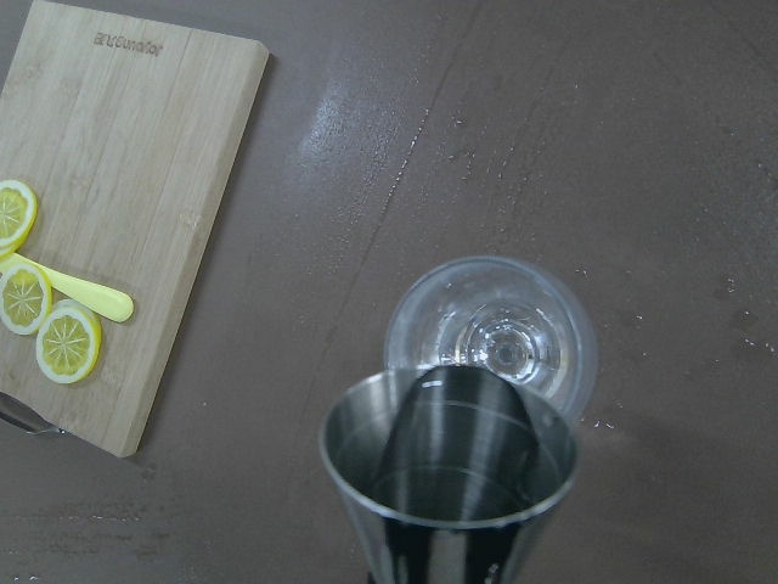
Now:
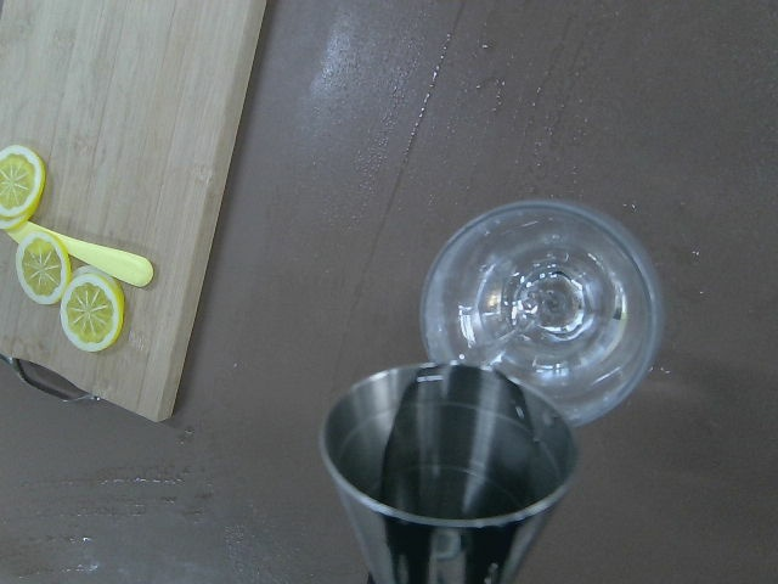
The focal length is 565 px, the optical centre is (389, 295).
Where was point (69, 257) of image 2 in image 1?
[52, 289]
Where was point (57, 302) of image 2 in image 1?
[34, 333]
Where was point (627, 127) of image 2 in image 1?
[581, 201]
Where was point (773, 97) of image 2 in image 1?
[708, 183]
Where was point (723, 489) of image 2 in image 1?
[664, 541]
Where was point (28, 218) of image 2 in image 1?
[15, 249]
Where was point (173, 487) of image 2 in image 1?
[130, 525]
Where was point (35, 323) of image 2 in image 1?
[9, 352]
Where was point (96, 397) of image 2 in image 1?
[61, 430]
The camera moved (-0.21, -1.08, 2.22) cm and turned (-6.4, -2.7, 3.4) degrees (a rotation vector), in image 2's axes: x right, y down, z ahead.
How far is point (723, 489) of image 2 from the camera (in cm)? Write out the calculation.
In image 1: (664, 541)
Lens distortion: small
Corrected for the turn = (664, 541) rotated by (6.4, 2.7, -3.4) degrees = (698, 457)
Parallax in y = 457 - 489 = -32 px
Pixels from centre = 457 - 295 = 162 px
Depth = (focal length * move down - pixels from centre * move ahead) / parallax = (565 * (-1.08) - 162 * 2.22) / (-32) = (-610.2 - 359.64) / (-32) = -969.84 / (-32) = 30.3 cm
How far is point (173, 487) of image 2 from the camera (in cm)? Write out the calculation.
In image 1: (130, 525)
Lens distortion: small
Corrected for the turn = (130, 525) rotated by (6.4, 2.7, -3.4) degrees = (182, 464)
Parallax in y = 464 - 487 = -23 px
Pixels from centre = 464 - 295 = 169 px
Depth = (focal length * move down - pixels from centre * move ahead) / parallax = (565 * (-1.08) - 169 * 2.22) / (-23) = (-610.2 - 375.18) / (-23) = -985.38 / (-23) = 42.8 cm
